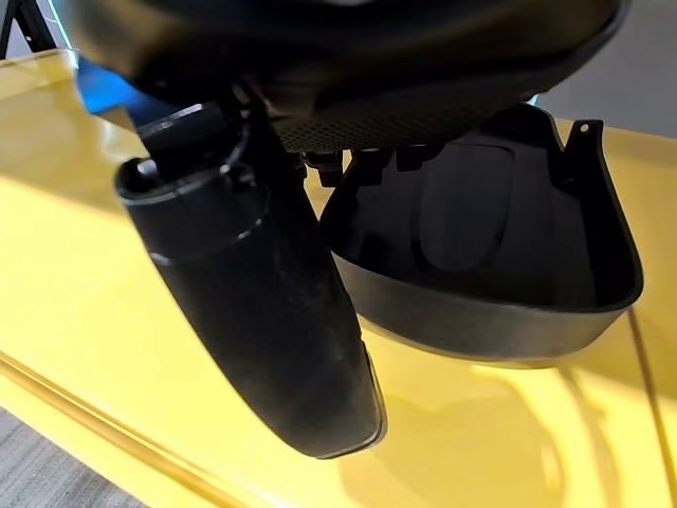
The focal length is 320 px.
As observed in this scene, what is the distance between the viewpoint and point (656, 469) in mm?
119

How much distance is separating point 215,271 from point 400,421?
0.378 feet

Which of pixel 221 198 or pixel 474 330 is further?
pixel 474 330

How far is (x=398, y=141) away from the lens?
0.234 feet

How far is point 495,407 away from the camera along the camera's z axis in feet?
0.472

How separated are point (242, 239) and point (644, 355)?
0.204 metres

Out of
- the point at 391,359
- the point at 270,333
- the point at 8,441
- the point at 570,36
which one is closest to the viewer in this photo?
the point at 570,36

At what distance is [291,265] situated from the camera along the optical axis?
68 mm

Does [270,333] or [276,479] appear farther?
[276,479]

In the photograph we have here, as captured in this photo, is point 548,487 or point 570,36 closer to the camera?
point 570,36

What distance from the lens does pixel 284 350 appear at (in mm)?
75

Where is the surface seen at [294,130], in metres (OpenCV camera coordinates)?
(-0.009, -0.027, 0.065)

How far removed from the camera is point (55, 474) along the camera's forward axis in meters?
0.666

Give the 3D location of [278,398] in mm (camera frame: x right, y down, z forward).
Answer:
(-15, 35, 82)

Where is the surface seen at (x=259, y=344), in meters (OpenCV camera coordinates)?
(-0.018, 0.018, 0.072)

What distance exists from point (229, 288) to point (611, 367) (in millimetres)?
185

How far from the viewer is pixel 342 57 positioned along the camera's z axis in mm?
46

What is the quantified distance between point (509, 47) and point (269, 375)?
0.078m

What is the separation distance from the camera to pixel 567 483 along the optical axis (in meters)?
0.119

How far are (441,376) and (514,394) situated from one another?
0.033m

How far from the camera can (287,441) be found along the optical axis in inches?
3.70

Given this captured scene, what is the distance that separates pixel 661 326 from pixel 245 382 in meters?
0.220

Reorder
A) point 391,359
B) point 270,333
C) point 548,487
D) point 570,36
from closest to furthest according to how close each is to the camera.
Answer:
point 570,36 < point 270,333 < point 548,487 < point 391,359
